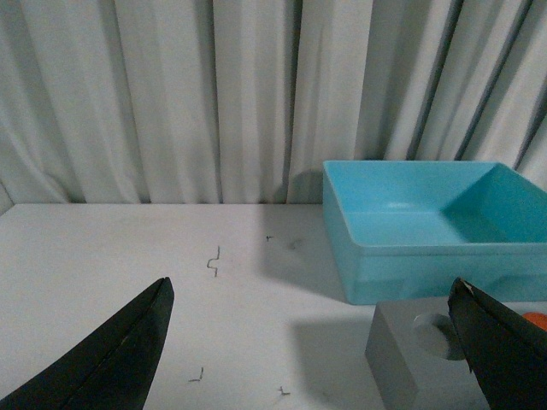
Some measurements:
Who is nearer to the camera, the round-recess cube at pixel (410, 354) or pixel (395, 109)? the round-recess cube at pixel (410, 354)
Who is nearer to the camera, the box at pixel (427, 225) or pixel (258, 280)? pixel (258, 280)
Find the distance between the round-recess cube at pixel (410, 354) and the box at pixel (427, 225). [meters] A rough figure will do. 0.35 m
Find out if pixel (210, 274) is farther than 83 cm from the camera no
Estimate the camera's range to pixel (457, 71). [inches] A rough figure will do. 20 in
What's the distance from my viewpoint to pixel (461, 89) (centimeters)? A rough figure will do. 53 cm
